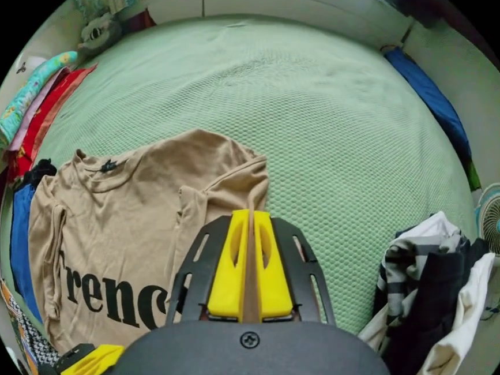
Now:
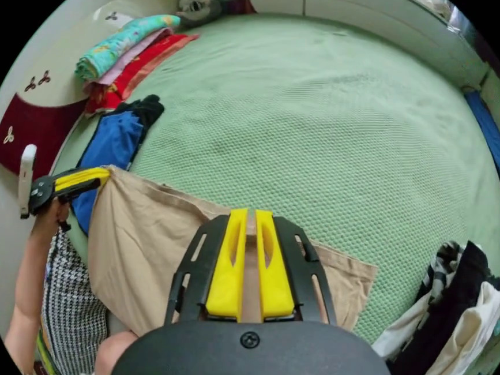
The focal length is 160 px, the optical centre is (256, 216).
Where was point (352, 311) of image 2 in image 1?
hidden
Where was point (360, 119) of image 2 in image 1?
[249, 114]
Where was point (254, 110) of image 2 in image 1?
[127, 146]
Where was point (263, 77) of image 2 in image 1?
[141, 98]
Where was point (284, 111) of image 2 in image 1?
[156, 135]
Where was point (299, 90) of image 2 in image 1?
[176, 102]
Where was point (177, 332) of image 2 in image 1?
on the gripper
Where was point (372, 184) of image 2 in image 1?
[273, 196]
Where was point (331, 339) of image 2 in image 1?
on the gripper
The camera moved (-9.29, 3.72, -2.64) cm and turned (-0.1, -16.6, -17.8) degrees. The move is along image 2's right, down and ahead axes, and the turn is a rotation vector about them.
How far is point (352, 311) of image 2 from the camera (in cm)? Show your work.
Same point in image 1: hidden, so can't triangulate
Depth ≈ 16.1 cm
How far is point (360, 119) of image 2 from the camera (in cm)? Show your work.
Same point in image 1: (249, 114)
Lens distortion: too large to triangulate
Depth ≈ 22.4 cm
